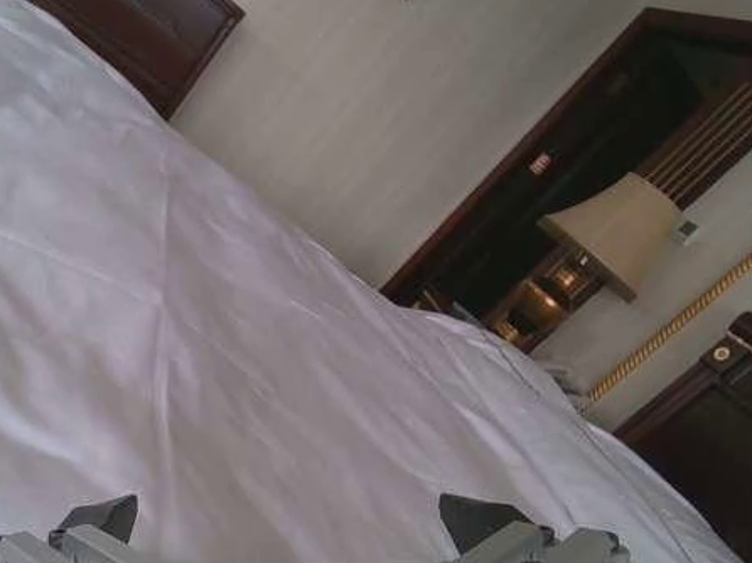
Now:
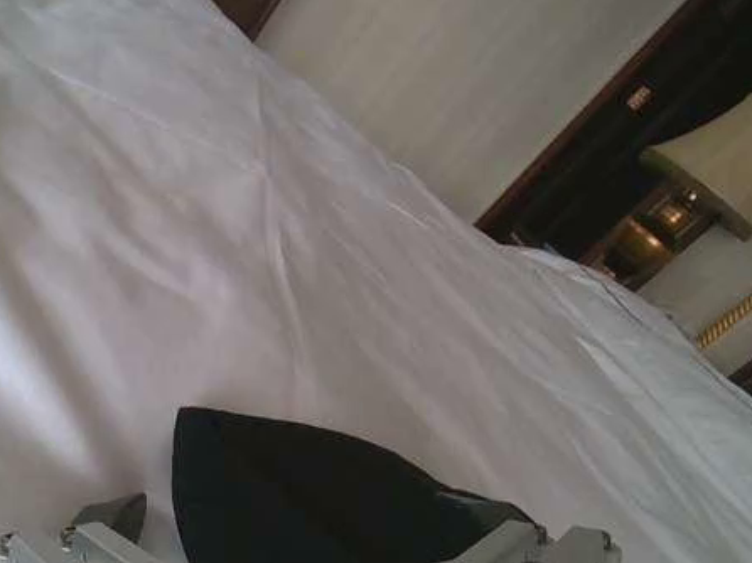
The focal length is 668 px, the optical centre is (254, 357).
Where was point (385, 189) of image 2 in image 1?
[285, 284]
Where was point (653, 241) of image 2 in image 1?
[550, 302]
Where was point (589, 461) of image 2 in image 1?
[449, 551]
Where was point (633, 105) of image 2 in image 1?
[534, 170]
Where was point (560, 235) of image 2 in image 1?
[467, 291]
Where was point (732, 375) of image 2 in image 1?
[619, 428]
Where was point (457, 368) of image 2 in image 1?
[329, 477]
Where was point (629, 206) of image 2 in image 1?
[528, 268]
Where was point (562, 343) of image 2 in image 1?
[444, 425]
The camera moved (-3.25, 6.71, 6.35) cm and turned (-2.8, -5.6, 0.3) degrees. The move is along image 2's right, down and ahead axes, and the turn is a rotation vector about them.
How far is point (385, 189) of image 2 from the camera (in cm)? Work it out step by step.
Match in image 1: (285, 284)
Lens distortion: small
Without the rotation = (285, 284) rotated by (2.8, 5.6, -0.3) degrees = (351, 250)
Parallax in y = 250 − 189 = 61 px
Pixels from centre = 250 − 357 = -107 px
Depth = (focal length × move down − pixels from centre × move ahead) / parallax = (668 × 6.71 − (-107) × 6.35) / 61 = (4482.28 − (-679.45)) / 61 = 5161.73 / 61 = 84.6 cm
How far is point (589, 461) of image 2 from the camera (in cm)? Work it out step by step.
Match in image 1: (449, 551)
Lens distortion: small
Without the rotation = (449, 551) rotated by (2.8, 5.6, -0.3) degrees = (520, 521)
Parallax in x = 520 − 589 = -69 px
Pixels from centre = 520 − 254 = 266 px
Depth = (focal length × move right − pixels from centre × move ahead) / parallax = (668 × (-3.25) − 266 × 6.35) / (-69) = (-2171 − 1689.1) / (-69) = -3860.1 / (-69) = 55.9 cm
